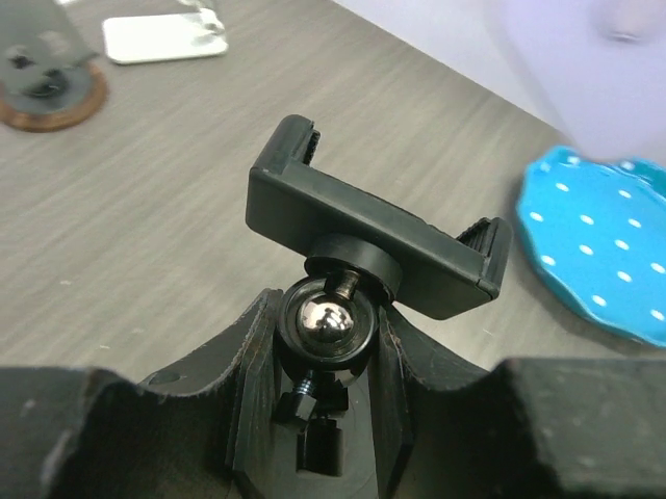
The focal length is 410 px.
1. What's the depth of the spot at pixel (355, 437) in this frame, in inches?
About 9.5in
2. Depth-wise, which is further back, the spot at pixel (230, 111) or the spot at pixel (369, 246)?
The spot at pixel (230, 111)
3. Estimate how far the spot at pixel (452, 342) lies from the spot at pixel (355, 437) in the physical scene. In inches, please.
About 4.0in
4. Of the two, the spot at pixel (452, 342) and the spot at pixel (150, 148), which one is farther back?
The spot at pixel (150, 148)
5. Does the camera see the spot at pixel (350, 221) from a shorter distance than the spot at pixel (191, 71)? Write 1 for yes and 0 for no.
1
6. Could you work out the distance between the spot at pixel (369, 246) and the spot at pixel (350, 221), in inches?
About 0.3in
